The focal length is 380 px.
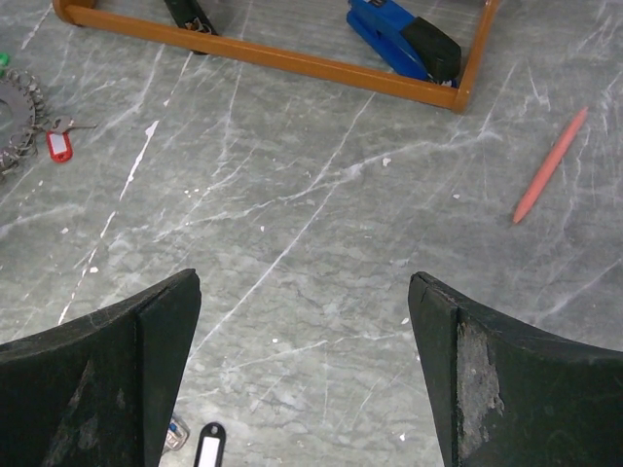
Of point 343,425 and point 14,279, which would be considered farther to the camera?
point 14,279

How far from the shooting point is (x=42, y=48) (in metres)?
0.481

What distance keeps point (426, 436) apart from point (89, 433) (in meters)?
0.301

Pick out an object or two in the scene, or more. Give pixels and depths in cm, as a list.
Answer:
- orange stick [550, 165]: 36.0 cm
- blue stapler [404, 39]: 36.9 cm

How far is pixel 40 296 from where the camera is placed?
0.385 meters

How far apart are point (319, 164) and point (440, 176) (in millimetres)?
121

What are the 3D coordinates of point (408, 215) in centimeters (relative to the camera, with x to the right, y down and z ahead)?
(8.6, -1.5, 37.0)

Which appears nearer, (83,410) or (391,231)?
(83,410)

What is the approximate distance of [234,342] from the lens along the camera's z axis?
1.154 ft

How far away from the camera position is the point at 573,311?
1.082ft

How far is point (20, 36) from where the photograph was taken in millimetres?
491

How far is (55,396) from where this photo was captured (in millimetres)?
68

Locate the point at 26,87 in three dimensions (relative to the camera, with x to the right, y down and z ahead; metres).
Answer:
(-0.359, -0.177, 0.465)

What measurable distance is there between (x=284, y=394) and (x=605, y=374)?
32.0 cm

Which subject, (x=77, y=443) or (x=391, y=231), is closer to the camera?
(x=77, y=443)

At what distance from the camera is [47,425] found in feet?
0.218

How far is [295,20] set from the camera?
1.478 feet

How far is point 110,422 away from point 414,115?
0.384 metres
